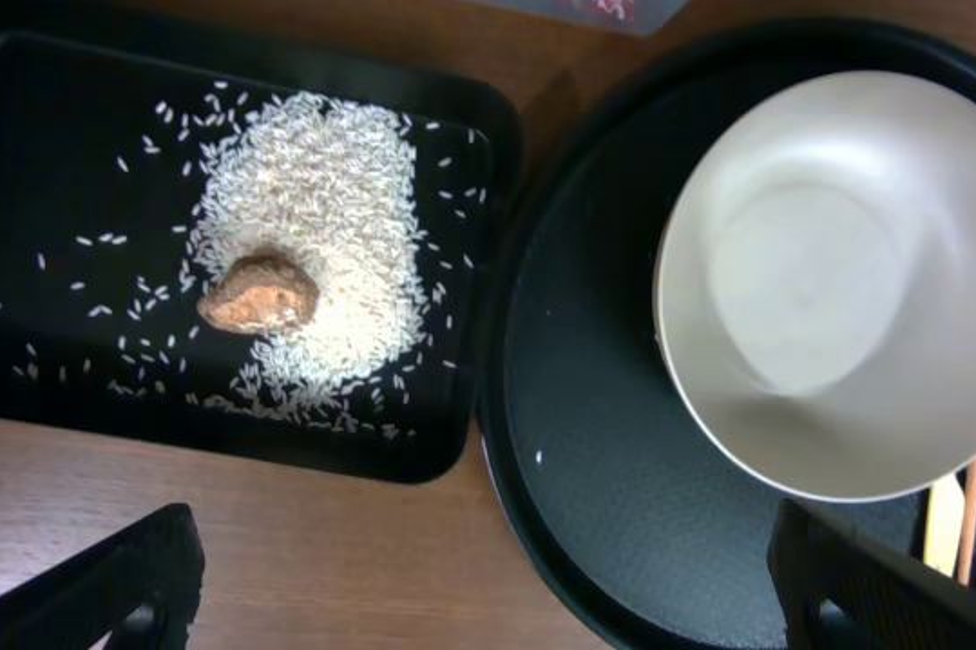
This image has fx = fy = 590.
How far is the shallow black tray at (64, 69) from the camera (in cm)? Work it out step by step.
Actual size ≈ 19.6 cm
Opposite edges: (159, 440), (225, 33)
Size in pixels = √((225 - 159)² + (440 - 33)²) = 412 px
Depth = focal length × actual size / size in pixels = 590 × 19.6 / 412 = 28.1 cm
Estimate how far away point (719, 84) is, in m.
0.314
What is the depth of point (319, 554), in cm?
31.1
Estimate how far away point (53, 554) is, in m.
0.299
